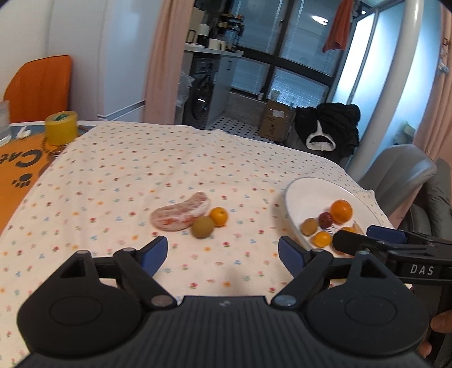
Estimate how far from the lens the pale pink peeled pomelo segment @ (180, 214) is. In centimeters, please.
It's 24.9 centimeters away.
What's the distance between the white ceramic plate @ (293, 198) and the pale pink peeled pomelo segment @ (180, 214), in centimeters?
I get 17.6 centimeters.
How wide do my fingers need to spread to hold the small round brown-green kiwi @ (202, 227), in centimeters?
About 3.0 centimeters.
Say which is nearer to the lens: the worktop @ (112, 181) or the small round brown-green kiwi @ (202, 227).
Closer: the small round brown-green kiwi
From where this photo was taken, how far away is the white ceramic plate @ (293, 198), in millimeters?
That's 318 millimeters.
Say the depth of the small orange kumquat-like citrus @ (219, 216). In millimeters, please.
Somewhere near 265 millimeters.
